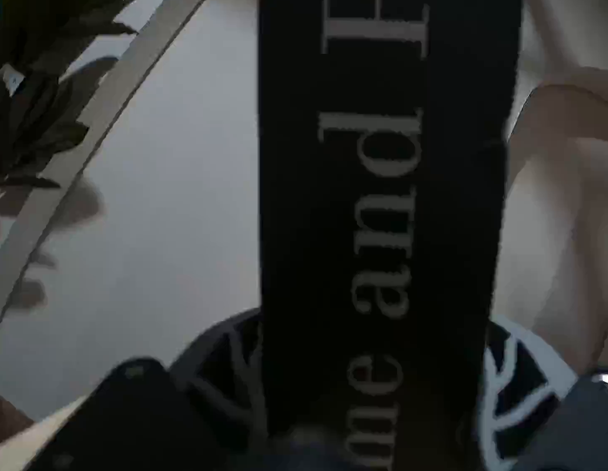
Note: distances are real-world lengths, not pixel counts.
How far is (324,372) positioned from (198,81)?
161.9 centimetres

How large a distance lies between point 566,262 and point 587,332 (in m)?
0.29

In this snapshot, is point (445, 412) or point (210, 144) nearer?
point (445, 412)

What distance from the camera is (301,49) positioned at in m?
0.05

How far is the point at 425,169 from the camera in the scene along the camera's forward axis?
0.178 feet

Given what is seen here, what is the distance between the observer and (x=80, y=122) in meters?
1.23

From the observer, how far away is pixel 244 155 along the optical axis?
1497mm

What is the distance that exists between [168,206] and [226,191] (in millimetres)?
210

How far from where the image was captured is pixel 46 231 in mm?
1487

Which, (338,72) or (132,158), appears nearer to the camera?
(338,72)

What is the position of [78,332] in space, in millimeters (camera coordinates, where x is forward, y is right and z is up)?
(1467, -790, -346)

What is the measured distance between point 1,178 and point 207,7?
95.9 centimetres

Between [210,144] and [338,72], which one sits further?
[210,144]

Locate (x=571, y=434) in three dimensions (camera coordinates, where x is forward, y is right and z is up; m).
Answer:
(0.050, 0.036, -0.028)

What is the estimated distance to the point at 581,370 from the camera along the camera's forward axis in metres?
1.45

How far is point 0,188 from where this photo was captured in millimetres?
1285

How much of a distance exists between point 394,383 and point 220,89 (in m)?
1.59

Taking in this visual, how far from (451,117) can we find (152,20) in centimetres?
158.0

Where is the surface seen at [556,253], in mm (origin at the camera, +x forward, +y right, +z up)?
(1481, 992, -91)

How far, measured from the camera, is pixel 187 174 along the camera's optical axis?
58.82 inches

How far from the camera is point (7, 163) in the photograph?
3.950 feet
